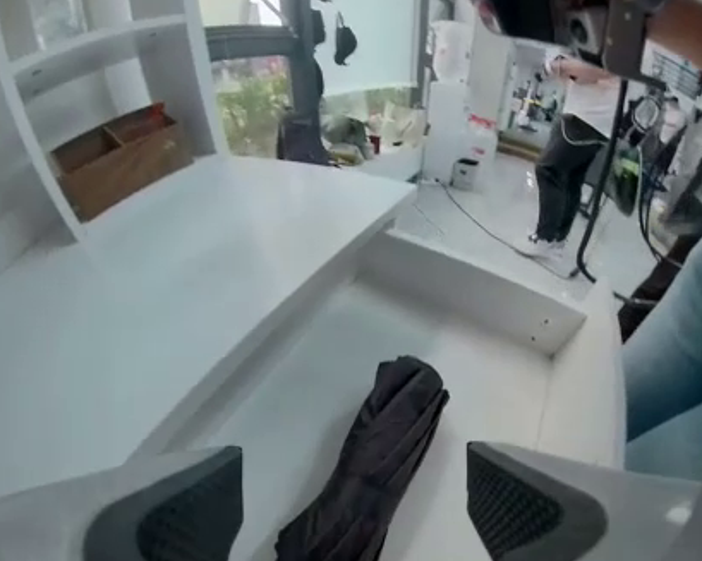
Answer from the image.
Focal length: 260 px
What's the camera depth reading for point (445, 501), in centimetres? 15.9 cm
Distance from camera: which is greater, point (529, 175) or the open white drawer at (500, 342)? Point (529, 175)
How much is the distance from the open white drawer at (500, 342) to the folded black umbrella at (354, 500), in centimetres? 23.9 cm
Checking: how far is point (318, 383) from point (368, 237), in centimetres? 15.5 cm
Give the depth of point (318, 383) relative to the camera. [centimetres] 25.2 cm
How far away from the viewer does the folded black umbrella at (354, 500) sit, in centimetres? 12.7 cm
